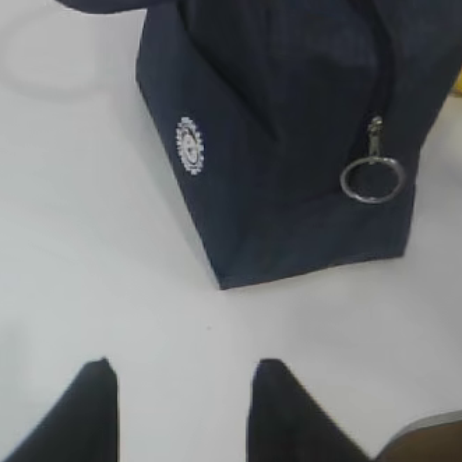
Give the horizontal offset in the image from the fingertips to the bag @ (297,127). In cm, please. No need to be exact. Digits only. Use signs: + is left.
-5
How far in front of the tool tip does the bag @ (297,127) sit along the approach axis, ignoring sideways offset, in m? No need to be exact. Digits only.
0.20
